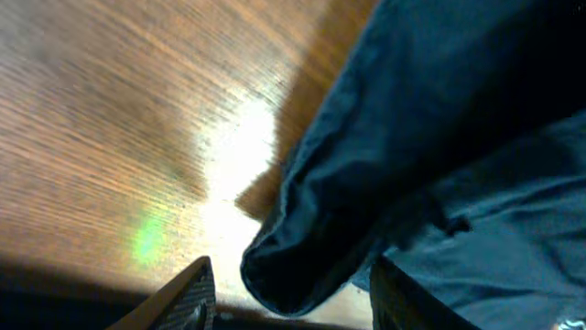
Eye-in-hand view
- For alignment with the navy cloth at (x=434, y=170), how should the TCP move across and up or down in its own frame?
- right 4.6 centimetres and up 2.9 centimetres
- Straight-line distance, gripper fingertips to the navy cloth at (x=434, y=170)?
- 5.6 centimetres
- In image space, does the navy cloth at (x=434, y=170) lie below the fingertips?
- no
